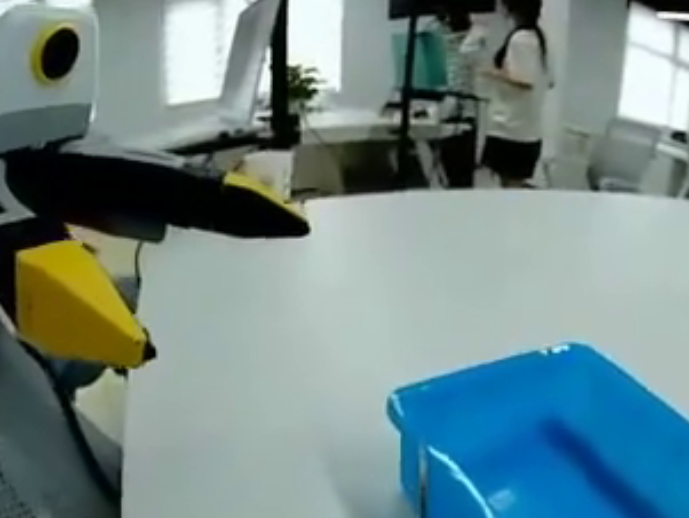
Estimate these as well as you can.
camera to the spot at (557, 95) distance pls Approximately 129.9 in.
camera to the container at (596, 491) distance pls Approximately 7.6 in.
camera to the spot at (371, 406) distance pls Approximately 10.8 in.
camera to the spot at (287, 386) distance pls Approximately 11.7 in.
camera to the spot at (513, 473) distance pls Approximately 8.3 in.
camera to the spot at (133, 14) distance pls Approximately 134.5 in.
